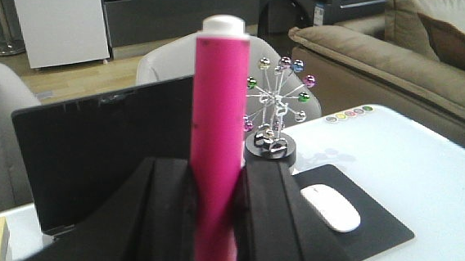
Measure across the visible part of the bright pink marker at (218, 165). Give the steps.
True size ≈ 1.3 cm
Edge pixels: (191, 164), (240, 167)
Apparent size = sqrt((240 - 191)^2 + (167 - 164)^2) = 49 px
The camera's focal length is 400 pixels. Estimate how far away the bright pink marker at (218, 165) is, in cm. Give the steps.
Distance = focal length * true size / apparent size = 400 * 1.3 / 49 = 10.6 cm
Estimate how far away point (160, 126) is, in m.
0.672
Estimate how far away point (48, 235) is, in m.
0.631
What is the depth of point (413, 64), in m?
1.389
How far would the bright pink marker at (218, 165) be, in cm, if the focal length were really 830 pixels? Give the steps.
Distance = focal length * true size / apparent size = 830 * 1.3 / 49 = 22.0 cm
